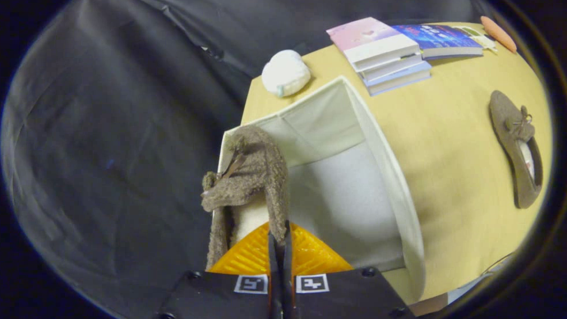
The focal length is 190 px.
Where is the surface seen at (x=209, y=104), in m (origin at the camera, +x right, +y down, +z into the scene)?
(-0.274, -0.232, 0.636)

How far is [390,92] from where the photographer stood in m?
0.34

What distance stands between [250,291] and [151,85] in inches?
24.73

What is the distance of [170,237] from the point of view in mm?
430

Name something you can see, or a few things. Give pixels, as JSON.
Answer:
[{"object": "open white storage box", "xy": [385, 169]}, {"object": "brown fuzzy shoe", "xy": [247, 179]}, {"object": "tan table", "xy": [455, 128]}]

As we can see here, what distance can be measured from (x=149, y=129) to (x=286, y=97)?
1.363 feet

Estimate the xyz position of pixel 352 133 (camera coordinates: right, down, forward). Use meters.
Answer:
(0.112, -0.048, 0.288)

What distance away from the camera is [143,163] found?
1.343 ft

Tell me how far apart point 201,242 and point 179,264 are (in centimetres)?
12.1

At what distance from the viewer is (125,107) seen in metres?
0.36

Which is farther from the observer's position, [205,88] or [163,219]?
[205,88]

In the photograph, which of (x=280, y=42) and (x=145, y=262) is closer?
(x=145, y=262)

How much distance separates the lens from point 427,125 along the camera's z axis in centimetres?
27.3

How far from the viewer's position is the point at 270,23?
0.56 m

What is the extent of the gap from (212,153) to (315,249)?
581 millimetres

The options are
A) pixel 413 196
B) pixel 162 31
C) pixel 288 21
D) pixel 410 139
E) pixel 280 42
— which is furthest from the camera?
pixel 280 42

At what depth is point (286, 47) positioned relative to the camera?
669mm

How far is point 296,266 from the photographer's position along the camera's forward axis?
8.5 centimetres
